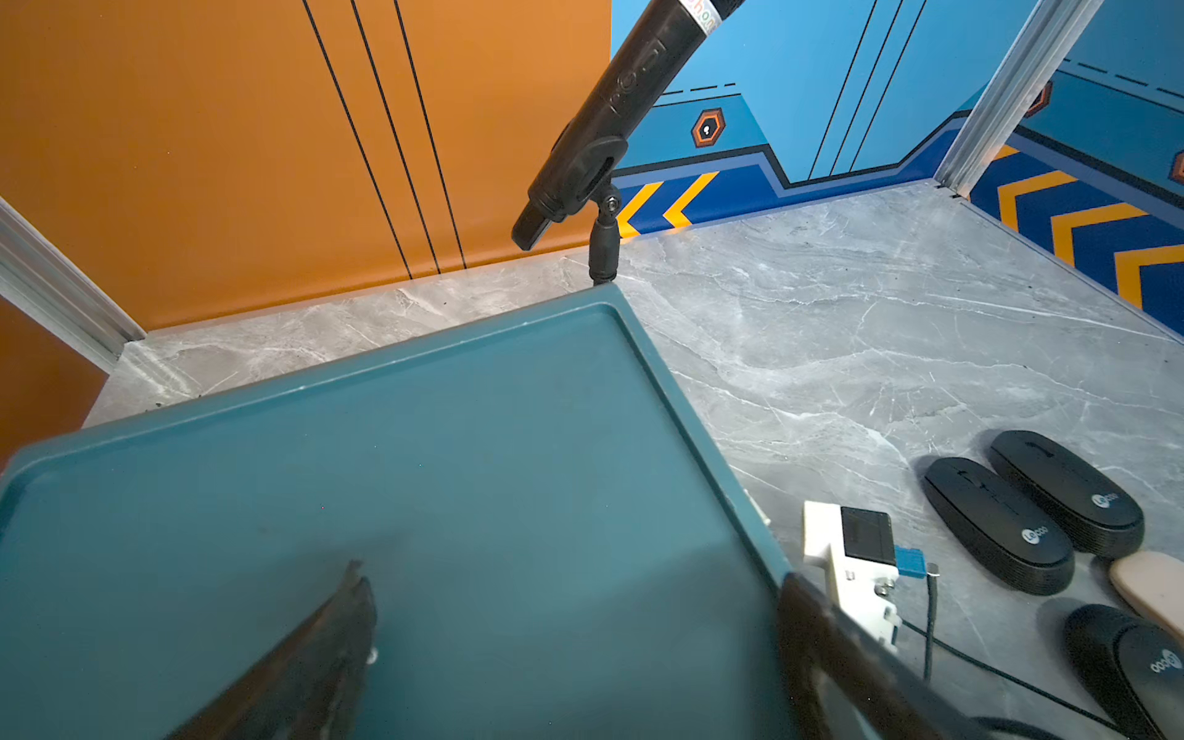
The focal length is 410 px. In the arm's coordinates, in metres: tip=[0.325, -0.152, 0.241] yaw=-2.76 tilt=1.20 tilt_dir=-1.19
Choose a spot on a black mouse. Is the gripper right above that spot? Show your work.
Black mouse: at (1013, 538)
Spot straight below the gripper: (580, 607)
Error right in the picture ≈ 0.308 m
Error up in the picture ≈ 0.083 m
Picture right, in the arm's axes = (cos(yaw), sin(yaw)) = (cos(-2.76), sin(-2.76)) = (-0.928, -0.372)
Picture up, in the arm's axes = (-sin(yaw), cos(yaw)) = (0.372, -0.928)
Move = error right × picture right + error up × picture up = 0.308 × (-0.928, -0.372) + 0.083 × (0.372, -0.928) = (-0.255, -0.192) m
Target = tip + move = (0.325, -0.152) + (-0.255, -0.192) = (0.070, -0.344) m
Distance to move = √((-0.255)² + (-0.192)²) = 0.319 m
Lined up (within 0.02 m)? 0.319 ≥ 0.02, so no
